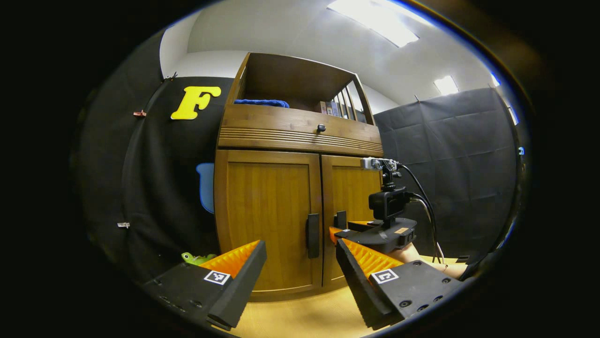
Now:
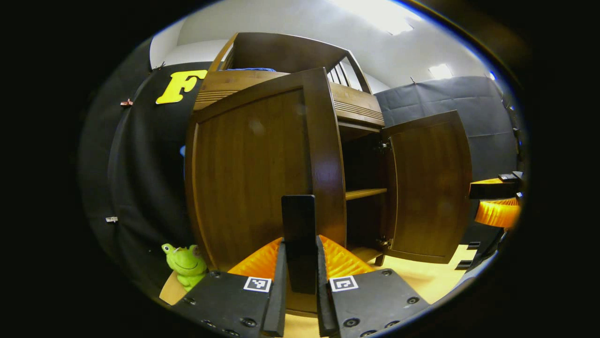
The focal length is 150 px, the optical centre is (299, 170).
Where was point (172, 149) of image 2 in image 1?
[189, 166]
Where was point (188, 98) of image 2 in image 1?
[202, 116]
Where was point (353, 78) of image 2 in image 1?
[359, 94]
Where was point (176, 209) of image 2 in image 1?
[190, 220]
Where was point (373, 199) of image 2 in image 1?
hidden
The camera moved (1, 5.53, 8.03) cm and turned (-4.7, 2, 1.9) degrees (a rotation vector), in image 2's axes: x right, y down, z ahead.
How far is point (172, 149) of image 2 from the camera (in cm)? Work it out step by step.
Match in image 1: (189, 166)
Lens distortion: too large to triangulate
Depth ~ 52.0 cm
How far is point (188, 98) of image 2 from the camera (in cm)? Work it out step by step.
Match in image 1: (202, 116)
Lens distortion: too large to triangulate
Depth ~ 55.0 cm
